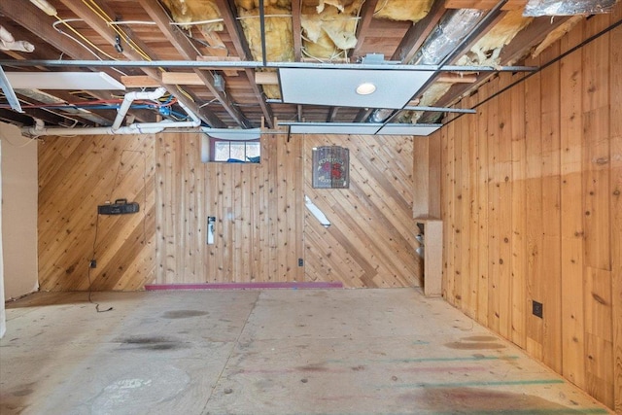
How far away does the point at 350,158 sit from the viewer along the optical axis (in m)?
4.15

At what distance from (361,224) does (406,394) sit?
2531 mm

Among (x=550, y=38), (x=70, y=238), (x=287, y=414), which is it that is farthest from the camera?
(x=70, y=238)

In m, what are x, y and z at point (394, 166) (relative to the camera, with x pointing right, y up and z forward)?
(1.28, 0.63, 4.15)

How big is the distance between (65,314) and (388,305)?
3867 mm

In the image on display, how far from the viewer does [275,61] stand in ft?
6.95

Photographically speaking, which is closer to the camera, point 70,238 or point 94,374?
point 94,374

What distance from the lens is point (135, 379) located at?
1.98m

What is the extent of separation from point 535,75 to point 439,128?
1.47 m

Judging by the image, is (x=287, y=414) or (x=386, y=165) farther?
(x=386, y=165)

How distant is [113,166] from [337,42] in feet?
12.7

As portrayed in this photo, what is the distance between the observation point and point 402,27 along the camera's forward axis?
1998 mm

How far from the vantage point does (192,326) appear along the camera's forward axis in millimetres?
2842

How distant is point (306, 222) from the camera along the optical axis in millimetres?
4137

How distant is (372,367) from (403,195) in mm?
2674

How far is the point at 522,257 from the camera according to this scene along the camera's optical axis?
2334 millimetres

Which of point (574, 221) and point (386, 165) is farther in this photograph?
point (386, 165)

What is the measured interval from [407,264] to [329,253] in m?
1.22

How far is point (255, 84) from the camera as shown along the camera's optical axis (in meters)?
2.60

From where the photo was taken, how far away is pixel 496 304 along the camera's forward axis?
2.63 m

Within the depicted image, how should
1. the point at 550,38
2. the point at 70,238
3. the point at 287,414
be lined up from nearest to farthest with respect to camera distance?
the point at 287,414 < the point at 550,38 < the point at 70,238

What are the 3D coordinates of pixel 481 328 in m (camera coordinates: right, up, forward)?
(1.74, -1.23, 2.75)

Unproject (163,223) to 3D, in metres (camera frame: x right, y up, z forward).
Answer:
(-2.24, -0.24, 4.09)
